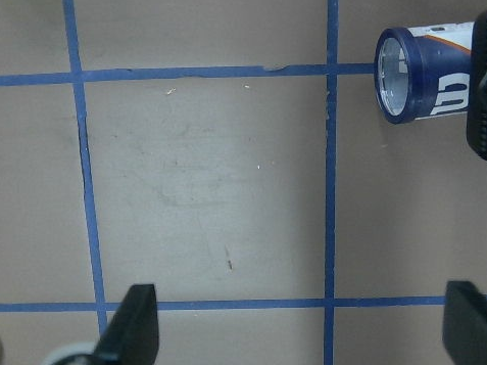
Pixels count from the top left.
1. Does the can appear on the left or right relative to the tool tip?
Looks like right.
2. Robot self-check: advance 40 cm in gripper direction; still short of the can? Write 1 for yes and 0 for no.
0
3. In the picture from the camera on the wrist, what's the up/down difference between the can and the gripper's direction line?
You need 6.9 cm up.
